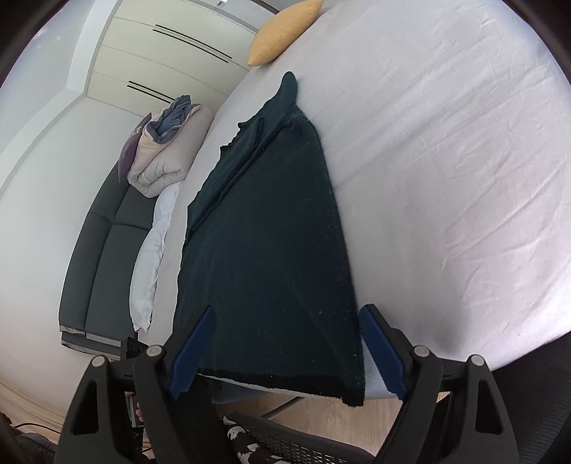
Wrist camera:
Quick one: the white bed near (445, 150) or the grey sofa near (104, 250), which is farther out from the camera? the grey sofa
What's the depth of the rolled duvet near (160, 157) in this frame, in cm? 114.2 cm
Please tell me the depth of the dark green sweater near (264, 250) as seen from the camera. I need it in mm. 219 mm
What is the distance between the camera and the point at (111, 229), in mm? 1263 mm
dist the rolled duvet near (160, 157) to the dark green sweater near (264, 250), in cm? 132.5 cm
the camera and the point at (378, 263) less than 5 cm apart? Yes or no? no
